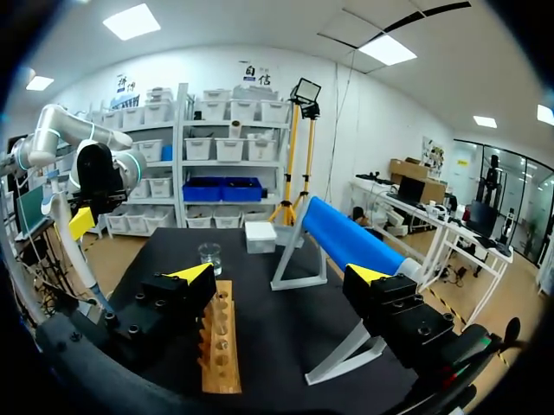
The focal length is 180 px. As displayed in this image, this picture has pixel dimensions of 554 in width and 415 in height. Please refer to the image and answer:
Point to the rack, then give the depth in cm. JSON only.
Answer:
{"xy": [220, 341], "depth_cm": 21.6}

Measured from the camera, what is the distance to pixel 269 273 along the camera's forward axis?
1.732 ft

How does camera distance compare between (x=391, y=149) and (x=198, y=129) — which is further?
(x=391, y=149)

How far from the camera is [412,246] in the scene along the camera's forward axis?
2169 millimetres

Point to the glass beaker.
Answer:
(209, 257)

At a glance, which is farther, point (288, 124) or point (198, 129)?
point (198, 129)

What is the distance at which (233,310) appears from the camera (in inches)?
11.91

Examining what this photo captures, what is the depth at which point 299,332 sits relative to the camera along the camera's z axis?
1.071 feet

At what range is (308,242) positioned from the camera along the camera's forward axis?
2.382 ft

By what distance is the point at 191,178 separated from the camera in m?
2.141

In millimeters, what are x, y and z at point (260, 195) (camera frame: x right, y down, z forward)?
(-210, -71, 1923)

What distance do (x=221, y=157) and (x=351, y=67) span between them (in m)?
2.497

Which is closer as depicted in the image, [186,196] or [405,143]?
[186,196]

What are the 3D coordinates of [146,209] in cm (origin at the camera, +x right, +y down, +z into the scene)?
(-171.9, 9.1, 188.2)

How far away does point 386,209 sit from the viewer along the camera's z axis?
2700 mm

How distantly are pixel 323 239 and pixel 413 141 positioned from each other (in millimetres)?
3978

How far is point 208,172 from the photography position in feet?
7.478

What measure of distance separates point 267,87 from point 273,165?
1.147 meters

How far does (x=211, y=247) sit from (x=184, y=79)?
242.2cm
